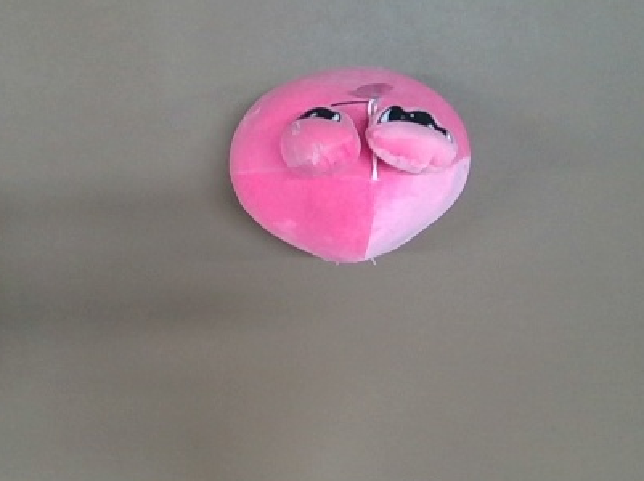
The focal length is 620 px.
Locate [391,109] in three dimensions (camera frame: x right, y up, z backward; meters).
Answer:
(0.044, 0.084, -0.413)

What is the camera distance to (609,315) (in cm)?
62.2

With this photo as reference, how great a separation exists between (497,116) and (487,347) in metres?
0.222

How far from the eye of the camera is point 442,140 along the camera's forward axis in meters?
0.399

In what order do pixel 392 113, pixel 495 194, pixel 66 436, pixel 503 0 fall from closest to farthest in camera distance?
1. pixel 392 113
2. pixel 503 0
3. pixel 495 194
4. pixel 66 436

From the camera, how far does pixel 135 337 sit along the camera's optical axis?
1.996 feet

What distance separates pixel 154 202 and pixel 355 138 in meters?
0.260

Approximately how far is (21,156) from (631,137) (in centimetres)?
55.6

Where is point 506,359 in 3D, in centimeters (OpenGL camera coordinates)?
(18.2, -11.9, -62.9)

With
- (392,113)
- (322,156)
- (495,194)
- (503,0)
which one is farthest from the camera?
(495,194)

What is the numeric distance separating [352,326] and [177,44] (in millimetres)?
310

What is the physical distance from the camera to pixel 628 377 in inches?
25.13

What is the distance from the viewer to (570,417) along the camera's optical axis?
646mm

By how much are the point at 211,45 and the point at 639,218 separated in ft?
1.384

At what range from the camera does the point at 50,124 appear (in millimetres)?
557

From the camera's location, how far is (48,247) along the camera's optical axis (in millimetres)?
583

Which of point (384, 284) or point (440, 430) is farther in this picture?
point (440, 430)

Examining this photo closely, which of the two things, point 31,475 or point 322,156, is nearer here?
point 322,156

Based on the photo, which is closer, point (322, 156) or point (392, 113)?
point (322, 156)

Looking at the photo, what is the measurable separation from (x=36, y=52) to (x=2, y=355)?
30.4 cm

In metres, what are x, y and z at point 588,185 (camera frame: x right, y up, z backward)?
(0.241, 0.050, -0.591)

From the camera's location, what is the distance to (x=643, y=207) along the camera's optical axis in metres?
0.598

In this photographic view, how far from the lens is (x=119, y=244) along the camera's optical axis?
586mm
